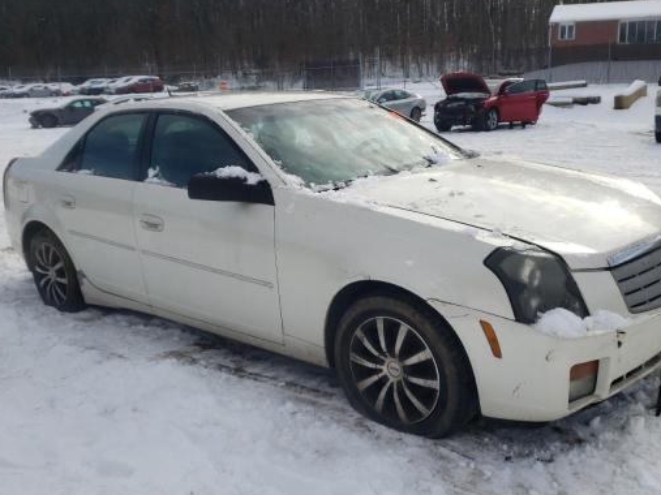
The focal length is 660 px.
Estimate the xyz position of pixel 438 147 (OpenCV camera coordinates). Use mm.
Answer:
(731, -673, 4430)

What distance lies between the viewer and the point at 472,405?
2984 mm

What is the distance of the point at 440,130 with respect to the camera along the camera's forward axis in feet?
63.0

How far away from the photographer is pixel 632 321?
2807 mm

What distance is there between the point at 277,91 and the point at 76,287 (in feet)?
6.79

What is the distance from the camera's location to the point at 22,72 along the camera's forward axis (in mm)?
78936

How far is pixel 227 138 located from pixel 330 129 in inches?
25.6

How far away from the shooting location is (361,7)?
6537 centimetres

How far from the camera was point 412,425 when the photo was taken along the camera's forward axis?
313cm

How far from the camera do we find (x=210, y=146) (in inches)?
155

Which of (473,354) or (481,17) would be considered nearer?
(473,354)

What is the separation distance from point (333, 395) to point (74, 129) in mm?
2956

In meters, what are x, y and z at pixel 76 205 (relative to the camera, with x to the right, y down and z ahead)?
(-1.78, -0.30, 4.71)

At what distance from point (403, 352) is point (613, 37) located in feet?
139

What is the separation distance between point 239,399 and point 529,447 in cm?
153

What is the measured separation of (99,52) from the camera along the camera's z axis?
3175 inches

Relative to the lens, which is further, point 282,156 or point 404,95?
point 404,95

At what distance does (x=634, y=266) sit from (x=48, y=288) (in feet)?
13.7

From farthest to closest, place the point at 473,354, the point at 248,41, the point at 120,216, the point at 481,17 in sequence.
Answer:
the point at 248,41 → the point at 481,17 → the point at 120,216 → the point at 473,354

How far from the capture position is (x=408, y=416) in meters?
3.15

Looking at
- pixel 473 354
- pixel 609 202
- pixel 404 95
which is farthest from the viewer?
pixel 404 95

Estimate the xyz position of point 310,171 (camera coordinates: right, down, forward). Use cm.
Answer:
(-11, -42, 365)

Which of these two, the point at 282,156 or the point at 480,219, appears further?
the point at 282,156
